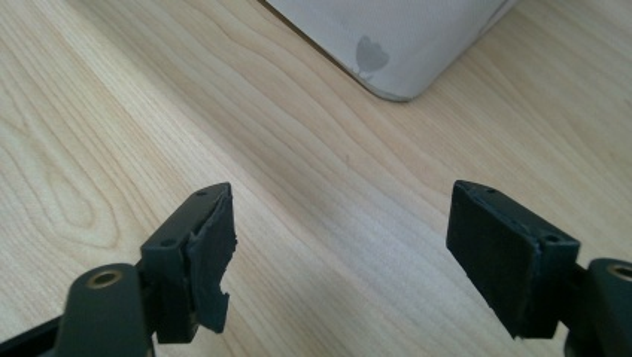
What's the range from the camera to pixel (75, 168), in millimetres? 140 millimetres.
Where along the depth axis is pixel (54, 277), counting from the camera, in millimetres? 123 millimetres.
Which of pixel (288, 326) and pixel (567, 66) is at the front, depth-wise? Pixel (288, 326).
Which is nearer in depth, pixel (495, 27) or pixel (39, 246)? Pixel (39, 246).
How far off is pixel (270, 195) from whoever took this picture, in millimetres? 150 millimetres.
Distance of pixel (75, 168) relative to pixel (495, 27), in millimetres? 269 millimetres.
What's the 3D distance pixel (54, 277) to pixel (567, 66), in millimetres? 316 millimetres.
